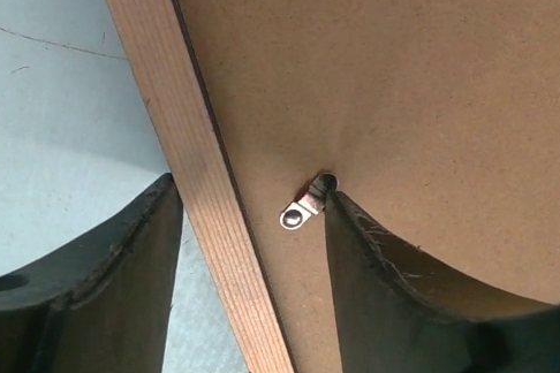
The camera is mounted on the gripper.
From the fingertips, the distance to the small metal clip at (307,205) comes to 0.020 m.
